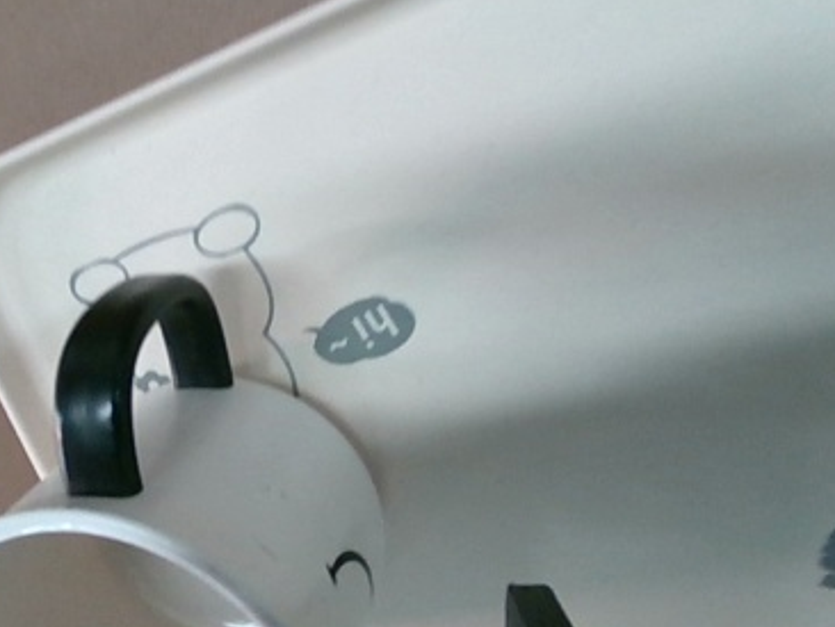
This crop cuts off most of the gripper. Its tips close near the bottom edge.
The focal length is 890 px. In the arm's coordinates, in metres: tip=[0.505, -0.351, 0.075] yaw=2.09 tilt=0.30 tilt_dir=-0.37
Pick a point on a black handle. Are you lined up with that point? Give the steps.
Black handle: at (119, 379)
Going straight down, the gripper lands at: (278, 549)
Gap right in the picture ≈ -0.029 m
Gap up in the picture ≈ 0.038 m
Picture right, in the arm's axes = (cos(yaw), sin(yaw)) = (cos(2.09), sin(2.09)) = (-0.496, 0.868)
Picture up, in the arm's axes = (-sin(yaw), cos(yaw)) = (-0.868, -0.496)
Move = gap right × picture right + gap up × picture up = -0.029 × (-0.496, 0.868) + 0.038 × (-0.868, -0.496) = (-0.019, -0.044) m
New position = tip + move = (0.505, -0.351) + (-0.019, -0.044) = (0.486, -0.395) m
Distance to move = √((-0.019)² + (-0.044)²) = 0.048 m
Lined up (within 0.02 m)? 0.048 ≥ 0.02, so no
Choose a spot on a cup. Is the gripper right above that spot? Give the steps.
Cup: at (252, 484)
Going straight down, the gripper lands at: (278, 549)
Gap right in the picture ≈ -0.007 m
Gap up in the picture ≈ 0.010 m
Picture right, in the arm's axes = (cos(yaw), sin(yaw)) = (cos(2.09), sin(2.09)) = (-0.496, 0.868)
Picture up, in the arm's axes = (-sin(yaw), cos(yaw)) = (-0.868, -0.496)
Move = gap right × picture right + gap up × picture up = -0.007 × (-0.496, 0.868) + 0.010 × (-0.868, -0.496) = (-0.005, -0.011) m
New position = tip + move = (0.505, -0.351) + (-0.005, -0.011) = (0.500, -0.362) m
Distance to move = √((-0.005)² + (-0.011)²) = 0.012 m
Lined up (within 0.02 m)? 0.012 < 0.02, so yes
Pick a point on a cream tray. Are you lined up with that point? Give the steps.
Cream tray: at (665, 149)
Going straight down, the gripper lands at: (278, 549)
Gap right in the picture ≈ 0.078 m
Gap up in the picture ≈ 0.075 m
Picture right, in the arm's axes = (cos(yaw), sin(yaw)) = (cos(2.09), sin(2.09)) = (-0.496, 0.868)
Picture up, in the arm's axes = (-sin(yaw), cos(yaw)) = (-0.868, -0.496)
Move = gap right × picture right + gap up × picture up = 0.078 × (-0.496, 0.868) + 0.075 × (-0.868, -0.496) = (-0.104, 0.031) m
New position = tip + move = (0.505, -0.351) + (-0.104, 0.031) = (0.401, -0.320) m
Distance to move = √((-0.104)² + 0.031²) = 0.109 m
Lined up (within 0.02 m)? 0.109 ≥ 0.02, so no
